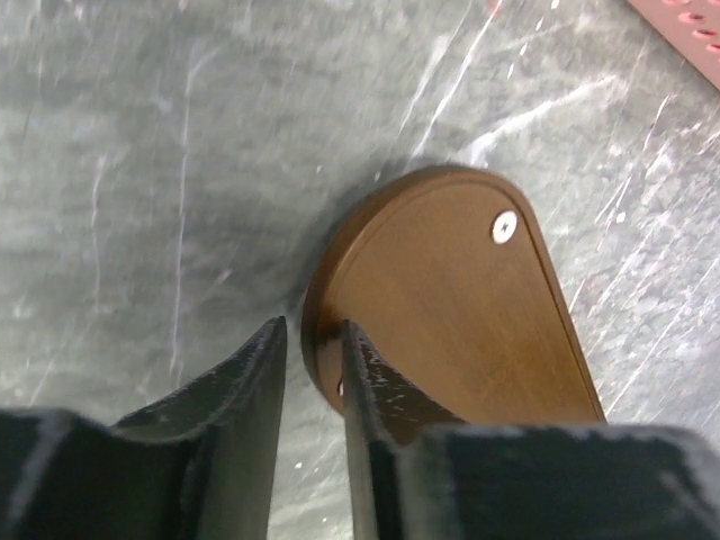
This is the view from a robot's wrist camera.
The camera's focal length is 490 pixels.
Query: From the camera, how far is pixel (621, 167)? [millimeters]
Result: 249
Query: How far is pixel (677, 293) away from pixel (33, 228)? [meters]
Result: 0.377
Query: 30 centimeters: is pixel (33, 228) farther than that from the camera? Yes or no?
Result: no
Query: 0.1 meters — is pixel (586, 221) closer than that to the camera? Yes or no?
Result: no
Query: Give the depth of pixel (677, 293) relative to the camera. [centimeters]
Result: 34.4
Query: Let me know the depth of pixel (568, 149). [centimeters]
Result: 22.1
